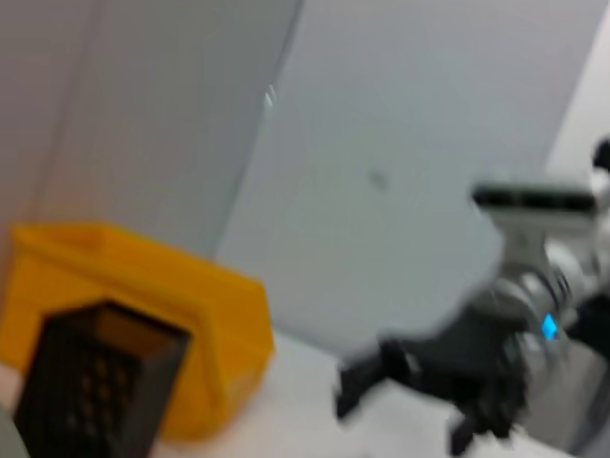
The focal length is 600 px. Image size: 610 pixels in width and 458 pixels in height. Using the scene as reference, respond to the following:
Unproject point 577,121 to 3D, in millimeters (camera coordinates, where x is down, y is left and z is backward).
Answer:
(-441, -1122, -2534)

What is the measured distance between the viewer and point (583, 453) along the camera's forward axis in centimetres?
194.7

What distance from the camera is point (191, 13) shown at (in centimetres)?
64.2

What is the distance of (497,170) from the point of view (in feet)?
2.721

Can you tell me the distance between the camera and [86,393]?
1.168ft

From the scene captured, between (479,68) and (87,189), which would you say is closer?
(87,189)

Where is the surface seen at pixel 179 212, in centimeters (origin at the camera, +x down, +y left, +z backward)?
(-2.1, 16.0, -77.1)

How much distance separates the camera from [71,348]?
1.170 ft

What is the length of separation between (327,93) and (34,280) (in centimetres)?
51.3

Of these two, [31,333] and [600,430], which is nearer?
[31,333]

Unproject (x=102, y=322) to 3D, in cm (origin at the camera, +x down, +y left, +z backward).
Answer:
(6.6, 14.2, -42.8)

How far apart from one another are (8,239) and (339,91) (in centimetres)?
51.1

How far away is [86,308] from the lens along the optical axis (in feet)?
1.322

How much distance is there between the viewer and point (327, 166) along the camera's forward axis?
876 millimetres

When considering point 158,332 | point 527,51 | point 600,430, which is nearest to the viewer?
point 158,332

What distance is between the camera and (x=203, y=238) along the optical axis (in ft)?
2.824

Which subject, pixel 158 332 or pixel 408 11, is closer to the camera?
pixel 158 332

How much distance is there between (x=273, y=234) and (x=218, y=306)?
314 mm

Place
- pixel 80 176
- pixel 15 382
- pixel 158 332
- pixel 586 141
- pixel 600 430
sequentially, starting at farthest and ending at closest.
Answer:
1. pixel 586 141
2. pixel 600 430
3. pixel 80 176
4. pixel 15 382
5. pixel 158 332

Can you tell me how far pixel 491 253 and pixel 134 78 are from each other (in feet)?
1.697

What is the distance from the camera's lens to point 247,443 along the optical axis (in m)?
0.519

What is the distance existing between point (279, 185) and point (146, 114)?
295mm

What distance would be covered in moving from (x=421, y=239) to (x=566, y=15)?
350 mm
